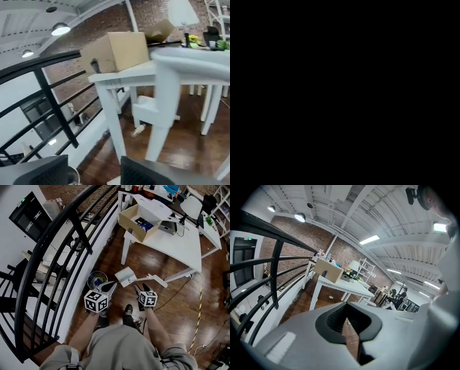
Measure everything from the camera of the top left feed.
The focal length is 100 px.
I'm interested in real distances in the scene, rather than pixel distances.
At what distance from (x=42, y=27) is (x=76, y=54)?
14.587 feet

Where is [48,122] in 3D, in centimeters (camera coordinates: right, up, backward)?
(-442.3, -190.8, -538.6)

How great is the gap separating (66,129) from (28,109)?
576.7 centimetres

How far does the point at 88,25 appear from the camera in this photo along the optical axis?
10.851 feet

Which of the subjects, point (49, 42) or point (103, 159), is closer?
point (103, 159)

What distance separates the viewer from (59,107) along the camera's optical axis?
28.02 inches

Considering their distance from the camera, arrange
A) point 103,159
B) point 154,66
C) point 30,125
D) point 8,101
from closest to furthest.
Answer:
point 154,66, point 30,125, point 103,159, point 8,101

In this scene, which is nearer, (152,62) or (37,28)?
(152,62)

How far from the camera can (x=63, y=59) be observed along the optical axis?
2.570 feet

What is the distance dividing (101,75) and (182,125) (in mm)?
1124

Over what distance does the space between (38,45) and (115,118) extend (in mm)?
7030

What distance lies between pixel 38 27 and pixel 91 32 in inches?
94.44

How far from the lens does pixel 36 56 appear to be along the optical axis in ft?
15.452

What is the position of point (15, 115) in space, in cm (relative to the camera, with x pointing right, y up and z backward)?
(-505.9, -102.2, -334.5)

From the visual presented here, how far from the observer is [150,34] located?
1.568ft

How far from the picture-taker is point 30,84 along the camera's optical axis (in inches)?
169.98

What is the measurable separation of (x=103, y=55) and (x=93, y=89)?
4.206 m

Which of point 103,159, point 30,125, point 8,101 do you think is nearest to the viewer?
point 30,125

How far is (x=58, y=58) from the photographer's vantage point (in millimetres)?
733

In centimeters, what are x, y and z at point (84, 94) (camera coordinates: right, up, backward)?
(-152.6, -9.4, -483.4)

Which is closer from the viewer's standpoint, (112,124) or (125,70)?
(125,70)

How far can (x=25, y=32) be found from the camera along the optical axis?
282.9 centimetres

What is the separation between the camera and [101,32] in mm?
3279
